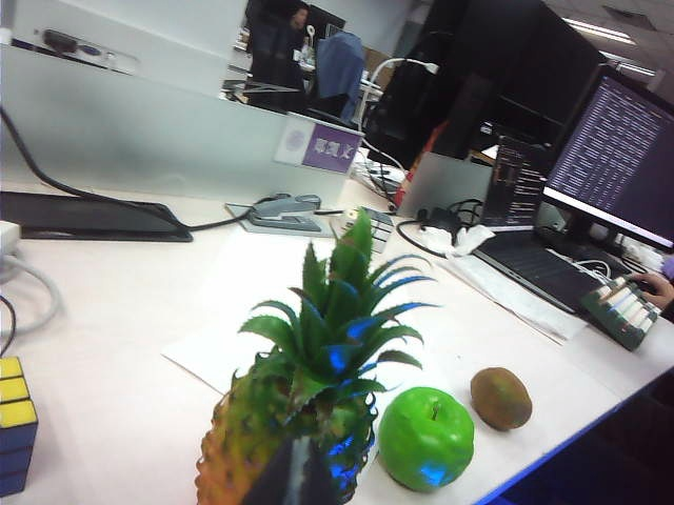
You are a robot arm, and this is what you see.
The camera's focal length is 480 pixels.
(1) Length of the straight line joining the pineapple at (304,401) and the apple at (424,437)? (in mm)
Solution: 181 mm
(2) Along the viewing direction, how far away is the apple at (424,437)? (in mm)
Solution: 376 mm
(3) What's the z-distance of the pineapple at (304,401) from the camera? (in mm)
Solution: 232 mm
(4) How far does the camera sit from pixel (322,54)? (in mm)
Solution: 3431 mm
